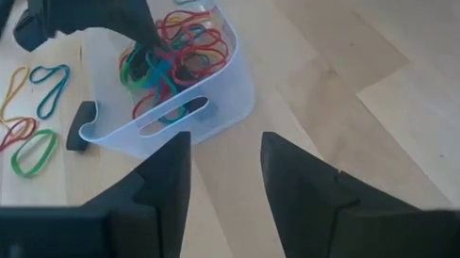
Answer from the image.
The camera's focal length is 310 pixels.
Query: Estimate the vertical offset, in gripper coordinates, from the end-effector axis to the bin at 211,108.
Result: Down 32 mm
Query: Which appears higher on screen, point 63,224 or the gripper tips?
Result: The gripper tips
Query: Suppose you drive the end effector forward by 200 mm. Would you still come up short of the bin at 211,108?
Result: No
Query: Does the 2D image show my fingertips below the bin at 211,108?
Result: Yes
